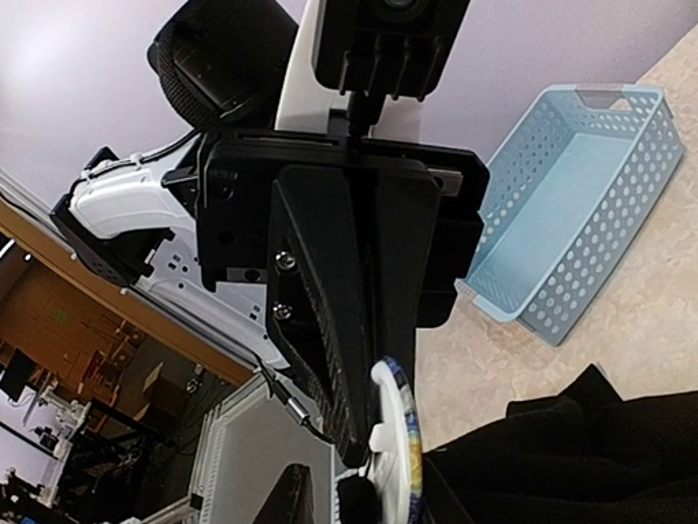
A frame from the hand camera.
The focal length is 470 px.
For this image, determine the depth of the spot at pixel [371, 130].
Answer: 0.154 metres
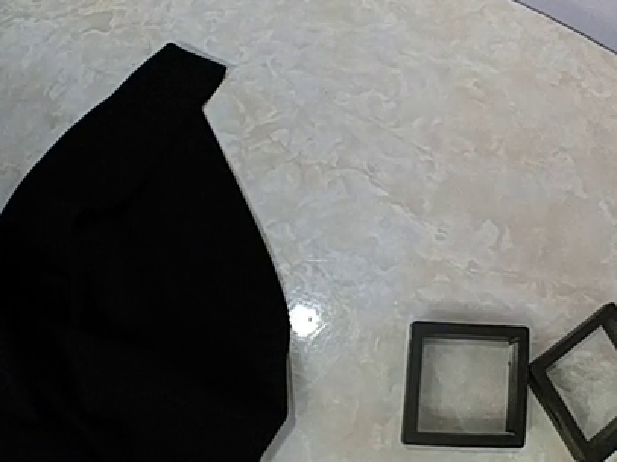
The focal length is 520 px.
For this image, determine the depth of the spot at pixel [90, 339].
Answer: 0.277 metres
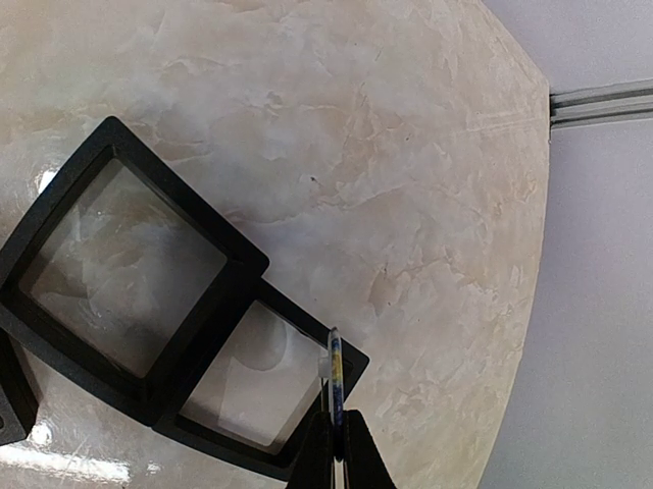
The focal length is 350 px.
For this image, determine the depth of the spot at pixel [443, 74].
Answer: 0.184 metres
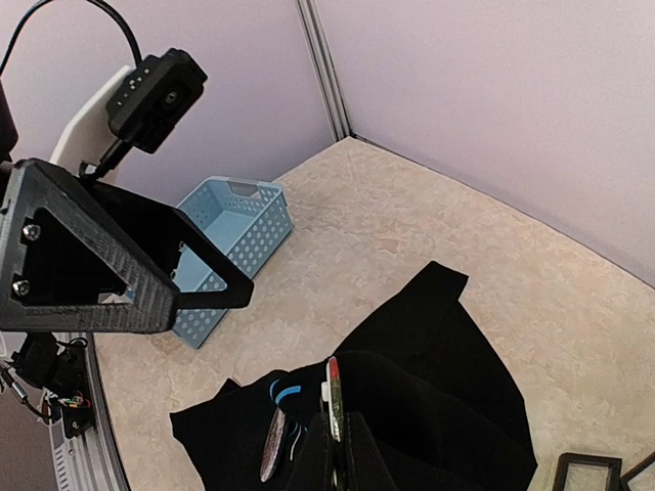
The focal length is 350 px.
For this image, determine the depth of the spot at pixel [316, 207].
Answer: 0.639 metres
